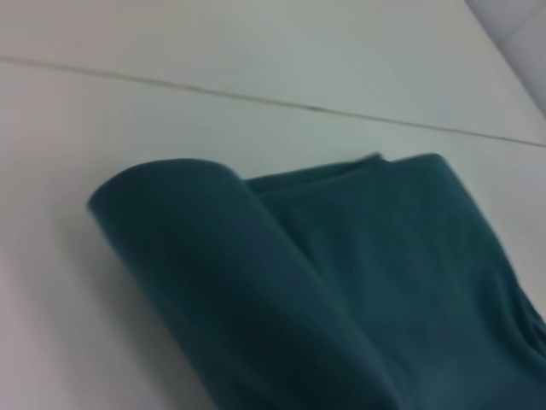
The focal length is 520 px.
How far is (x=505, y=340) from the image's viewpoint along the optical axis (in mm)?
349

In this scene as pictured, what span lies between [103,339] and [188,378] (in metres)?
0.040

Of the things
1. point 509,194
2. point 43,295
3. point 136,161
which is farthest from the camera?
point 509,194

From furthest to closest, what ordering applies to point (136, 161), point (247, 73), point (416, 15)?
point (416, 15), point (247, 73), point (136, 161)

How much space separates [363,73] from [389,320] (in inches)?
10.25

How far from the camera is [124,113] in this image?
288 millimetres

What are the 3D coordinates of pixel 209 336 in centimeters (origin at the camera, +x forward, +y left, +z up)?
(22.2, 2.5, -5.4)

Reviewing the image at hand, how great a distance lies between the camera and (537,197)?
0.544 meters

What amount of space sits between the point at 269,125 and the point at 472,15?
0.585m

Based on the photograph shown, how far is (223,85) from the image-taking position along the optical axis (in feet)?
1.153

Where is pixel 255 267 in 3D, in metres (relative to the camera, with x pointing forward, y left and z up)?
(0.231, 0.005, -0.026)

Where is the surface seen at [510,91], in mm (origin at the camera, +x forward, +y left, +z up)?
(692, -320, 154)

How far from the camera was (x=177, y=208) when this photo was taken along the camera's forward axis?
230mm

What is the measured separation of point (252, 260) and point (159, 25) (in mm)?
198

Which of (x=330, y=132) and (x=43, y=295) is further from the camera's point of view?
(x=330, y=132)

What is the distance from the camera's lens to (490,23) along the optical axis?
79.3 centimetres

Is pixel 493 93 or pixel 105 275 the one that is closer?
pixel 105 275

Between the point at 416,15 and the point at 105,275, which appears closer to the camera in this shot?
the point at 105,275

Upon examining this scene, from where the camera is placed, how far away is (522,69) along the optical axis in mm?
756

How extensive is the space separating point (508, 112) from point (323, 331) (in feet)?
1.712

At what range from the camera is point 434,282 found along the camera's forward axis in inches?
13.38

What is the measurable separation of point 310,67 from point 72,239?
0.881ft

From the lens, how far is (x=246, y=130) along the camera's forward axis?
1.111 feet
